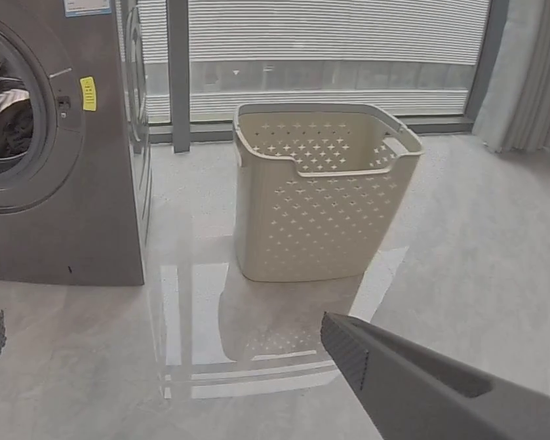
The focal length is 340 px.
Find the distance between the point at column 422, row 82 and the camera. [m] 1.520
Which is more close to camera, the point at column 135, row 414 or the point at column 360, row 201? point at column 135, row 414
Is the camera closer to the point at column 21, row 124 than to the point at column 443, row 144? yep
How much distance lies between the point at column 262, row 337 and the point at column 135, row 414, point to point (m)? 0.291
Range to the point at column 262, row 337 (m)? 0.728
